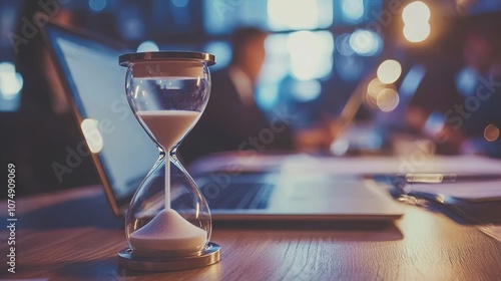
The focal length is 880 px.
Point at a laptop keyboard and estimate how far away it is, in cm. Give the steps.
Position in the image: (237, 192)
Endpoints: (201, 192), (273, 190)
Apparent size = √((273 − 201)² + (192 − 190)²) = 72 px
Real size ≈ 7.9 cm
Depth = focal length × real size ÷ apparent size = 880 × 7.9 ÷ 72 = 96.6 cm
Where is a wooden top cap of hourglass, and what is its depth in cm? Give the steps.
Position in the image: (165, 57)
Endpoints: (118, 57), (214, 56)
Apparent size = √((214 − 118)² + (57 − 56)²) = 96 px
Real size ≈ 7.5 cm
Depth = focal length × real size ÷ apparent size = 880 × 7.5 ÷ 96 = 68.8 cm
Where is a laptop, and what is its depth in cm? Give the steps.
Position in the image: (132, 143)
Endpoints: (42, 31), (397, 218)
Apparent size = √((397 − 42)² + (218 − 31)²) = 401 px
Real size ≈ 39.9 cm
Depth = focal length × real size ÷ apparent size = 880 × 39.9 ÷ 401 = 87.6 cm
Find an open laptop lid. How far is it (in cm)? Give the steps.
Position in the image: (102, 110)
Endpoints: (70, 28), (132, 195)
Apparent size = √((132 − 70)² + (195 − 28)²) = 178 px
Real size ≈ 17.2 cm
Depth = focal length × real size ÷ apparent size = 880 × 17.2 ÷ 178 = 85.0 cm
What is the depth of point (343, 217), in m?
0.81
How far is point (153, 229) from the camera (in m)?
0.70
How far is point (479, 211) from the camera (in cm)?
82.8
